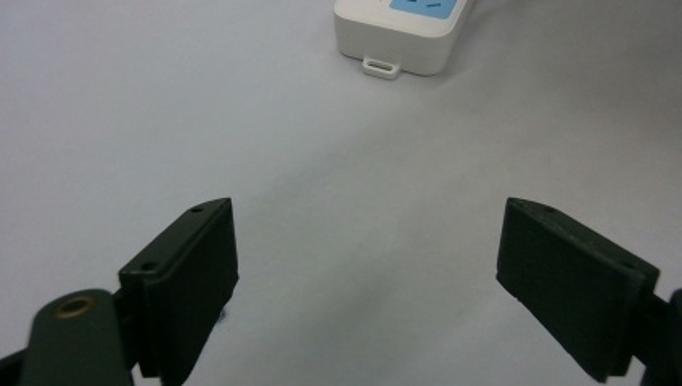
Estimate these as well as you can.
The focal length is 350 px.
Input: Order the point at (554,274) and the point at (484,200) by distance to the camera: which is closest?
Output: The point at (554,274)
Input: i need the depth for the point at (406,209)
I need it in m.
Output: 0.170 meters
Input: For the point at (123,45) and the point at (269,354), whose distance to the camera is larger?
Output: The point at (123,45)
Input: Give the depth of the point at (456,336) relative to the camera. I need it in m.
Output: 0.141 meters
